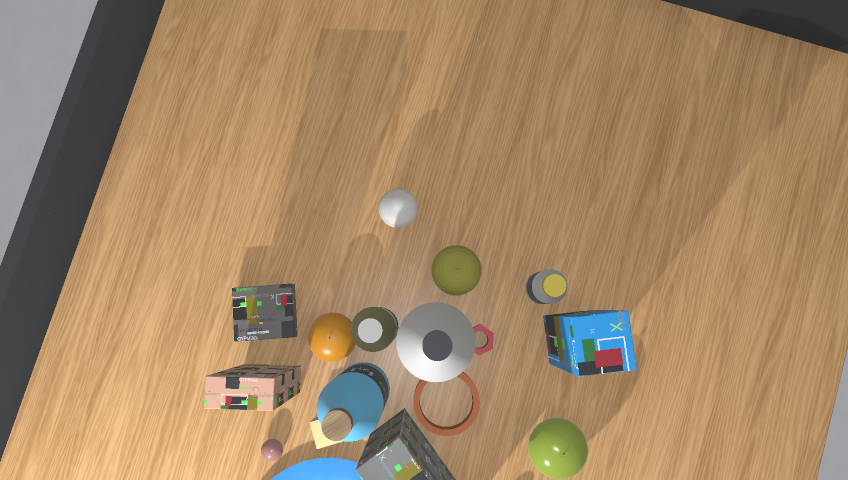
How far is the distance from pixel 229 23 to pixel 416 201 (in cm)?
40.2

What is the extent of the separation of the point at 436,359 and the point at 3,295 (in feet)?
1.915

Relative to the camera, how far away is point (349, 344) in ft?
2.999

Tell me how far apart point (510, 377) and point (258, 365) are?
362mm

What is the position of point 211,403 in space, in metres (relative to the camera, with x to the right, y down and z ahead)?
(-0.252, 0.194, 0.786)

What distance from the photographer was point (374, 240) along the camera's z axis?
3.217ft

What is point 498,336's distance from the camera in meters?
0.966

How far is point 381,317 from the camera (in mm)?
839

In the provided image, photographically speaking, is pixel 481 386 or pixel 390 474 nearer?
pixel 390 474

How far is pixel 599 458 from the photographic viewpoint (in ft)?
3.113

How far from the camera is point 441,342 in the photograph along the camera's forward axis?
65.8 cm

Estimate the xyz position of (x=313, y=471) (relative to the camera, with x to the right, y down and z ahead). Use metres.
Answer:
(-0.155, 0.326, 0.933)

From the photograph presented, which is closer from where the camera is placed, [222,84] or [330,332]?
[330,332]

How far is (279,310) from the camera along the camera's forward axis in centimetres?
94.2

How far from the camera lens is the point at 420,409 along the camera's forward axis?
3.058ft

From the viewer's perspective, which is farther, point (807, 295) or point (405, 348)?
point (807, 295)

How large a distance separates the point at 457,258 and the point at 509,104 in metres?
0.260
